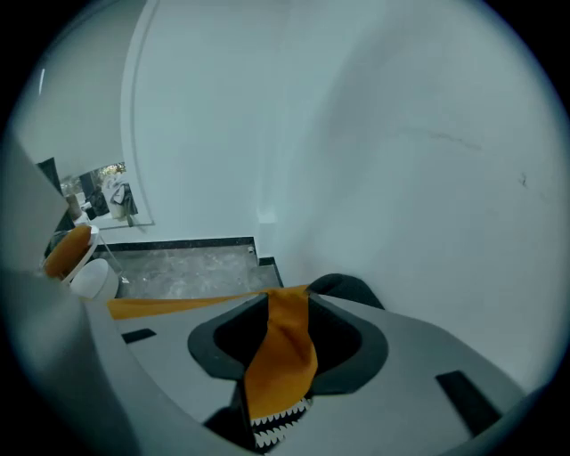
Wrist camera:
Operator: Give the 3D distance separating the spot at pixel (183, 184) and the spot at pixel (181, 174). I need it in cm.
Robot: about 7.9 centimeters
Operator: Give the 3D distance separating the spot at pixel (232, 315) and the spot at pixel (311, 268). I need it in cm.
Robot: about 40.8 centimeters
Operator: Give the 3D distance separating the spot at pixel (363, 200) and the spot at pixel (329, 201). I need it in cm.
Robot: about 10.5 centimeters
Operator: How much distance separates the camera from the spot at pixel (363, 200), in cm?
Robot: about 22.9 centimeters
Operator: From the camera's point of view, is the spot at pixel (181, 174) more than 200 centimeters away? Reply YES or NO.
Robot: NO
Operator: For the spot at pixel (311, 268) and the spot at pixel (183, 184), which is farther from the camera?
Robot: the spot at pixel (183, 184)
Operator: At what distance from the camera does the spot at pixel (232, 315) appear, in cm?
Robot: about 6.8 centimeters
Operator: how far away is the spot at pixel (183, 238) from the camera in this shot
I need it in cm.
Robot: about 103.0 centimeters
